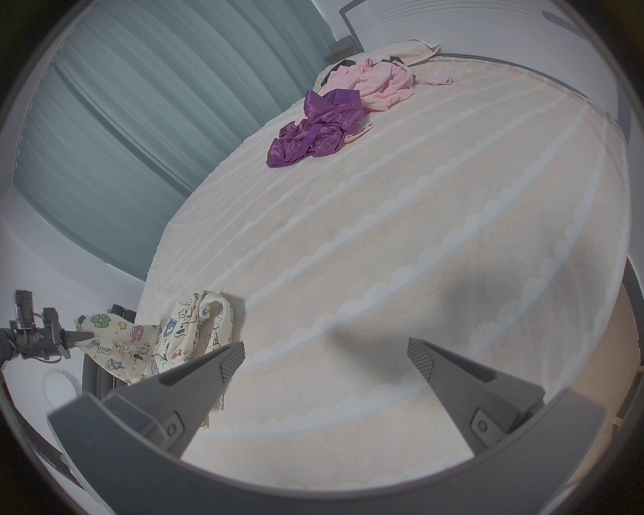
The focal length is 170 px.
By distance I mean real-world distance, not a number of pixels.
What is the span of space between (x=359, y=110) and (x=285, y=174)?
199mm

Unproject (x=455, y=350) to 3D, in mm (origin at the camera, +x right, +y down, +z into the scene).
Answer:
(96, 66, 96)

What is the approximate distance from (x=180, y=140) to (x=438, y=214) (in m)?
1.69

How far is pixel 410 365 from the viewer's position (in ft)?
0.35

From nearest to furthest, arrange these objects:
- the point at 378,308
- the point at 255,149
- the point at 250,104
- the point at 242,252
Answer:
the point at 378,308 < the point at 242,252 < the point at 255,149 < the point at 250,104

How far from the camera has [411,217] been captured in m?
0.16

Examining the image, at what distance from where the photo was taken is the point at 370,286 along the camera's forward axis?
153 millimetres

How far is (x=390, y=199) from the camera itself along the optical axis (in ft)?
0.61

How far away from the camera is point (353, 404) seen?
111 millimetres

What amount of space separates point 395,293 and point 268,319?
0.14m

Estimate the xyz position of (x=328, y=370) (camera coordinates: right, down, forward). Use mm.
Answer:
(6, 97, 134)

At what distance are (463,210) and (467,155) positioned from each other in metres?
0.10

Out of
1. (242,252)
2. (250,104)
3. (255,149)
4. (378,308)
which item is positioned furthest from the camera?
(250,104)

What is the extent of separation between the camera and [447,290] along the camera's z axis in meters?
0.12

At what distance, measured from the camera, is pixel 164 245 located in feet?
2.56

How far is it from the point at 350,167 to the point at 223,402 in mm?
375

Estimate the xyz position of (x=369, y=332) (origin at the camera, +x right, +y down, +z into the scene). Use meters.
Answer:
(0.040, 0.061, 0.134)

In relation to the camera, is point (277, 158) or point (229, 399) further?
point (277, 158)

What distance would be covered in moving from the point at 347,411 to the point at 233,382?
0.472 feet

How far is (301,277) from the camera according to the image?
0.20 meters

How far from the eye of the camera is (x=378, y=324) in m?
0.13

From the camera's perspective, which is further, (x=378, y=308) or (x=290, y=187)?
(x=290, y=187)
